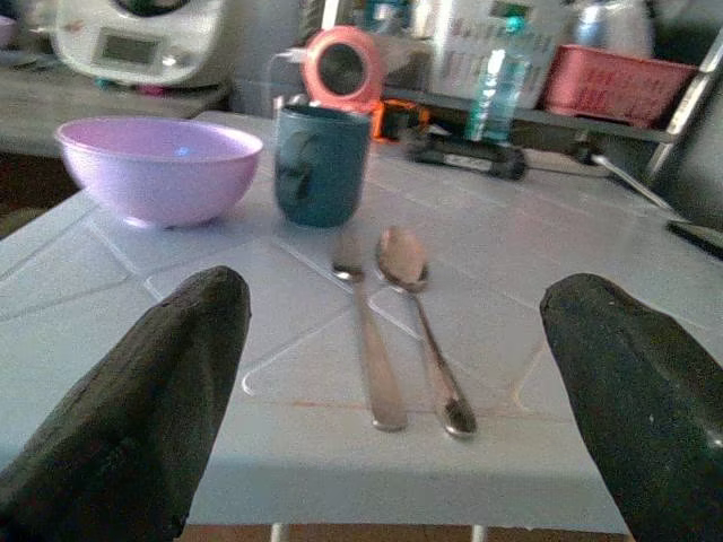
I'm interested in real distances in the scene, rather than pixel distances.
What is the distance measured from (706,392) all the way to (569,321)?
30 mm

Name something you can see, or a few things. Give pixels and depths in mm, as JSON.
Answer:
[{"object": "spoon", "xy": [402, 255], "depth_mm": 341}]

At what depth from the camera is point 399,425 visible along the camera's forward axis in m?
0.208

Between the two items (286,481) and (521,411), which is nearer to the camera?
(286,481)

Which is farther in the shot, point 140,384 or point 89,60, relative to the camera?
point 89,60

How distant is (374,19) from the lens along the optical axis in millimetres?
940

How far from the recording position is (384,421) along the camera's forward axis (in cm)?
20.9

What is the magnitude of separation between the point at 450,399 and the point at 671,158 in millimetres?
961

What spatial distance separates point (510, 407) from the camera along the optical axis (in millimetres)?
234

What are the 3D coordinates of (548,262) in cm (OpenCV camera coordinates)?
(17.1, -0.2, 41.8)

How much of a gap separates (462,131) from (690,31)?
491 mm

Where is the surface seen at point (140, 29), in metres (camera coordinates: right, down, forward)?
(-0.399, -0.425, 0.831)

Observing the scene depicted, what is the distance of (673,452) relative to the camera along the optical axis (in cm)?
6.3

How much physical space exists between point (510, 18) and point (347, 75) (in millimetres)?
286

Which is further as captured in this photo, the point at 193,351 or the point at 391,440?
the point at 391,440

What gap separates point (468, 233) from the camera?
1.485 feet

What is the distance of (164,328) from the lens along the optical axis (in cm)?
7.1

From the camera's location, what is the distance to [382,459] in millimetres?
191
